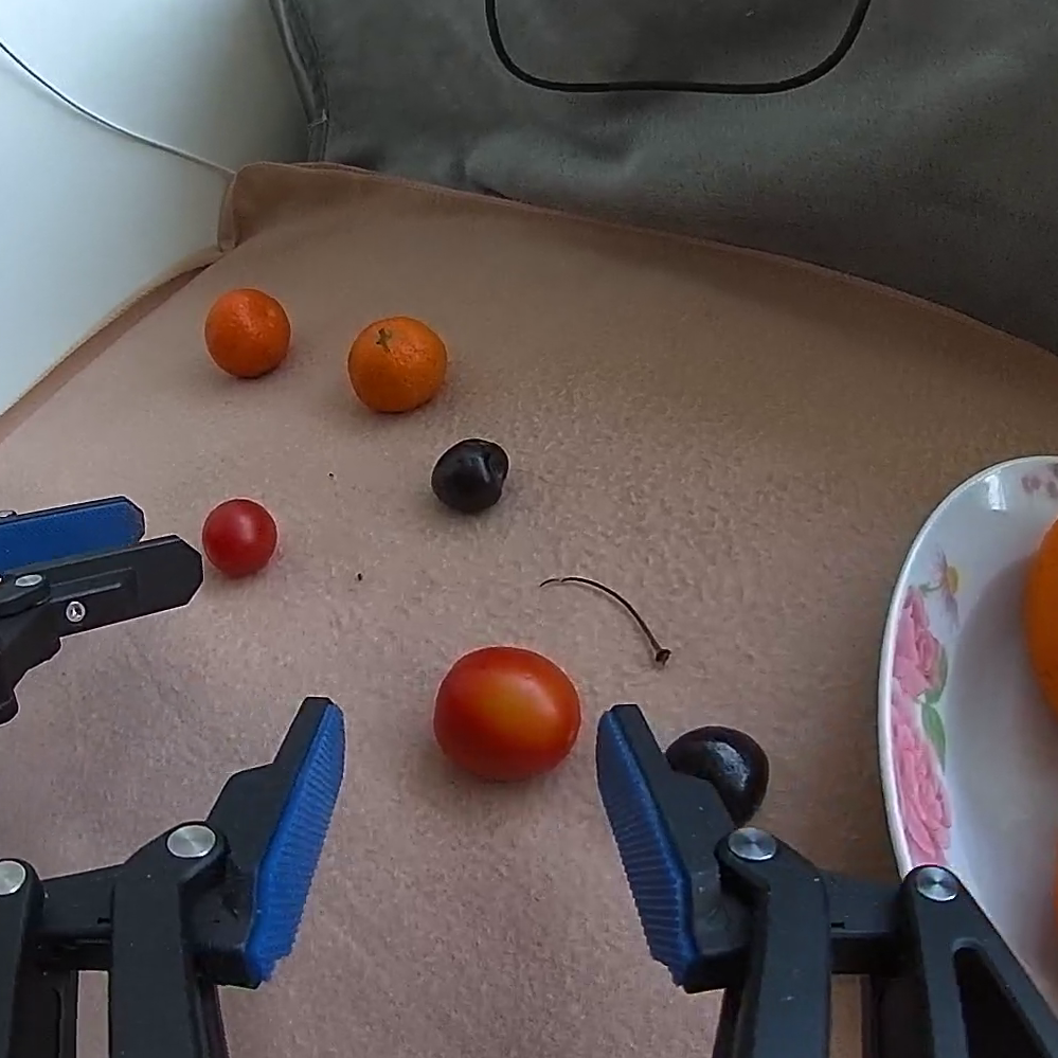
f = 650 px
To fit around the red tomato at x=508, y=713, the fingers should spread 33 mm.
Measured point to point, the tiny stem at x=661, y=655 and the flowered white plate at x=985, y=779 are 94 mm apart.
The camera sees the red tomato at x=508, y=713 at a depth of 139 mm.
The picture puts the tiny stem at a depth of 161 mm.
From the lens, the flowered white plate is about 114 mm away.
